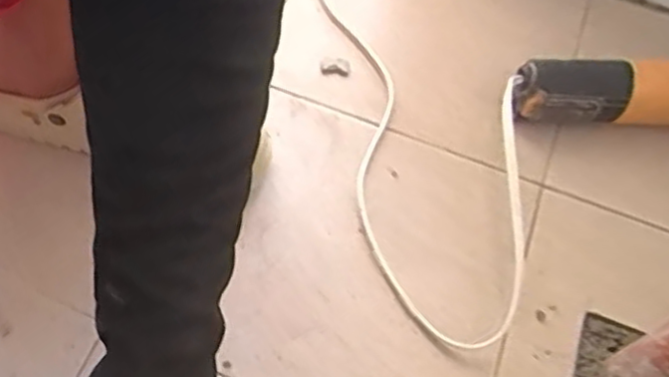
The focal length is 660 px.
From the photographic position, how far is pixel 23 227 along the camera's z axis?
0.526m

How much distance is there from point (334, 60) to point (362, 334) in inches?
11.63

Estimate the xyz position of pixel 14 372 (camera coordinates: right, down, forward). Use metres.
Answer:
(-0.243, 0.138, 0.454)

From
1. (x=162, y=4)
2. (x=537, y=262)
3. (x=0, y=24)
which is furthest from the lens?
(x=537, y=262)

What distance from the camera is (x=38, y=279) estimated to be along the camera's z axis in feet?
1.643

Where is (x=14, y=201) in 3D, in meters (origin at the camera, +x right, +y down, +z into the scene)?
(-0.279, 0.008, 0.539)

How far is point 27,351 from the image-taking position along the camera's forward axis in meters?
0.466

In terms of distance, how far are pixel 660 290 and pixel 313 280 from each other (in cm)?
28.6

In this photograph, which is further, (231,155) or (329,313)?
(329,313)

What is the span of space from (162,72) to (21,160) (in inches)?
14.24

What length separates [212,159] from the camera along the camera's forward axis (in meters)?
0.280

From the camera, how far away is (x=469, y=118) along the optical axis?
27.57 inches

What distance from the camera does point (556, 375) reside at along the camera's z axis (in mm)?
571

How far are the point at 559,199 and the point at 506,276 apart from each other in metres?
0.125

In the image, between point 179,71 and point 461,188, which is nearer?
point 179,71

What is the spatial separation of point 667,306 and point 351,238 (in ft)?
0.841

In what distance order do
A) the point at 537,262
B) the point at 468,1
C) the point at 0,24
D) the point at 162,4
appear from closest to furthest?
the point at 162,4, the point at 0,24, the point at 537,262, the point at 468,1

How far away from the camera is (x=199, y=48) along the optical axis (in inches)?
10.60

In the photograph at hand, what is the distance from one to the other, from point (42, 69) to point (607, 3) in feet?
2.018

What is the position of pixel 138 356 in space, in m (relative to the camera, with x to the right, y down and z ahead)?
(-0.083, 0.072, 0.269)

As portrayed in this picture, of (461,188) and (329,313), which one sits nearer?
(329,313)

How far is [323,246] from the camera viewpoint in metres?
0.591

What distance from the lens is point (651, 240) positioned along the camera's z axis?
670 millimetres
